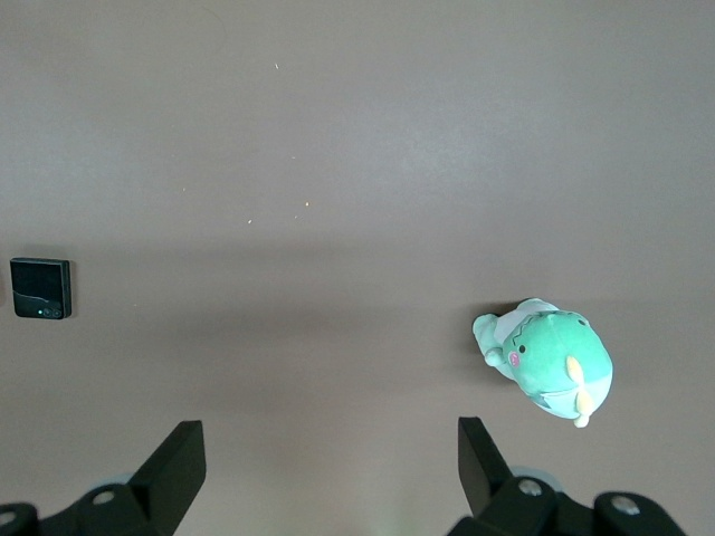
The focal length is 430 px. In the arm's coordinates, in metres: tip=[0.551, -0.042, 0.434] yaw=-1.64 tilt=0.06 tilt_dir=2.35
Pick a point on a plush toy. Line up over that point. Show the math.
Plush toy: pixel (547, 348)
Going straight down, the gripper lands at: (361, 262)
Gap right in the picture: about 0.191 m
Gap up in the picture: about -0.066 m
Picture right, in the arm's axes = (cos(yaw), sin(yaw)) = (cos(-1.64), sin(-1.64)) = (-0.069, -0.998)
Picture up, in the arm's axes = (-sin(yaw), cos(yaw)) = (0.998, -0.069)
Move = gap right * picture right + gap up * picture up = 0.191 * (-0.069, -0.998) + (-0.066) * (0.998, -0.069) = (-0.079, -0.186) m
Goal = tip + move = (0.551, -0.042) + (-0.079, -0.186) = (0.472, -0.228) m
Length of the move = sqrt((-0.079)^2 + (-0.186)^2) = 0.202 m
Lined up before the move (within 0.02 m)? 0.202 >= 0.02, so no
